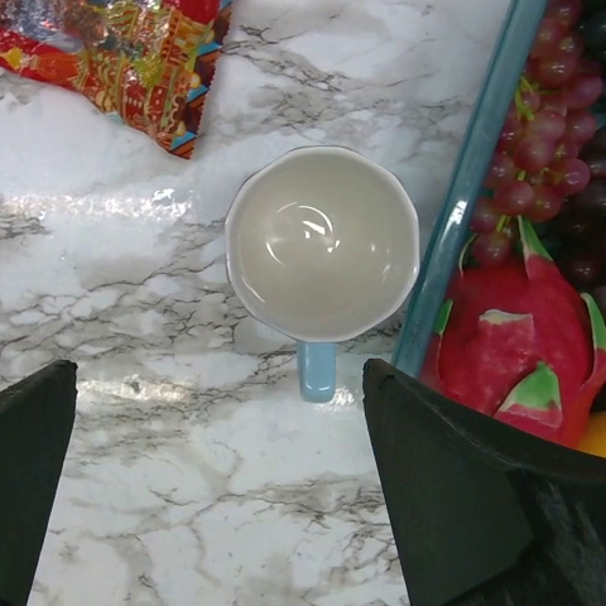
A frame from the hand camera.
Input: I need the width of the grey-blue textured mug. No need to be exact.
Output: 80 mm
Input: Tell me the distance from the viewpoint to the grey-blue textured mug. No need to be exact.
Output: 230 mm
